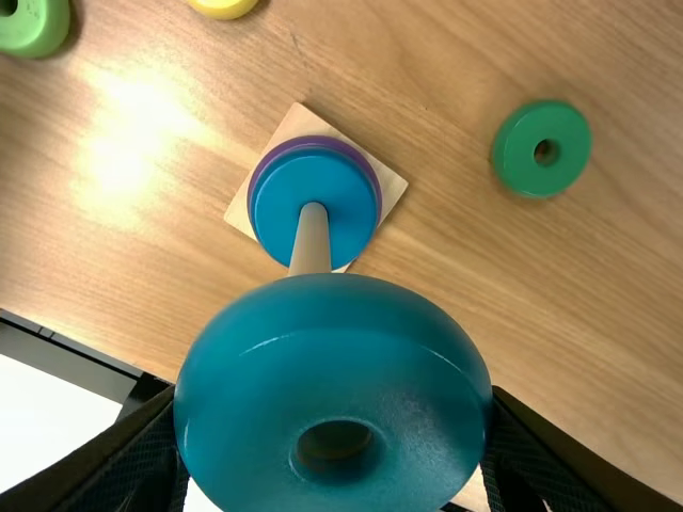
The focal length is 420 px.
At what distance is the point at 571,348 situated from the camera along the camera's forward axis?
0.32m

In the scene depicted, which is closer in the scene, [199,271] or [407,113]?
[407,113]

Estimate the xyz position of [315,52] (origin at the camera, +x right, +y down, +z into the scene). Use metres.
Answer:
(-0.011, -0.121, 0.243)

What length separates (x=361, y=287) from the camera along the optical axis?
0.08 metres

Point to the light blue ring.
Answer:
(332, 357)

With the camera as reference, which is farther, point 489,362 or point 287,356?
point 489,362

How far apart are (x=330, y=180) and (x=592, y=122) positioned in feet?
0.59

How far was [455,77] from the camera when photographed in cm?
25.0

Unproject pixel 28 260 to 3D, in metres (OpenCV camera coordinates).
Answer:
(-0.210, 0.002, 0.281)

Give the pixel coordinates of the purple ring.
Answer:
(377, 187)

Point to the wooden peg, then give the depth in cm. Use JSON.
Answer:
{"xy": [312, 240], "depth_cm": 16.4}

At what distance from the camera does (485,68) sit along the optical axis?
24.9 cm

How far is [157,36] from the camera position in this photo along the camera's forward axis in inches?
9.35

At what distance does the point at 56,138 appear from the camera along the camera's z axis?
0.26 metres

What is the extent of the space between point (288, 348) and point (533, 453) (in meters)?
0.04

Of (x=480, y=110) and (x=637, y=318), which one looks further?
(x=637, y=318)

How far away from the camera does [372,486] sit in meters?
0.08

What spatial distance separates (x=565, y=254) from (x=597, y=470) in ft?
0.88

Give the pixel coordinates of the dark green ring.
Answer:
[541, 147]

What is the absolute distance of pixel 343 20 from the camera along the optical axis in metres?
0.24

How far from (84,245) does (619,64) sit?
0.36 metres

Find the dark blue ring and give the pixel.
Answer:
(289, 204)
